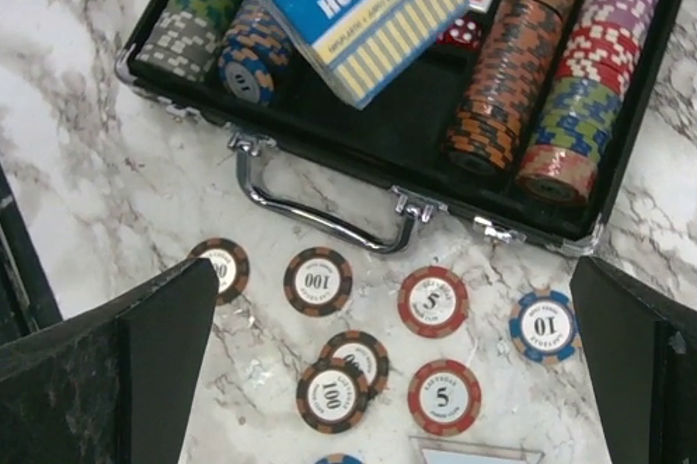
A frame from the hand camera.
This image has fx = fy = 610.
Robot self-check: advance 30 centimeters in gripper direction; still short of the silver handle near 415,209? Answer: no
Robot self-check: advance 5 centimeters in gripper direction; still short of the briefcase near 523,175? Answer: yes
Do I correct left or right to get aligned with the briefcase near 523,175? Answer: right
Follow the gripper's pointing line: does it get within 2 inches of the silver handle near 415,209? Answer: no
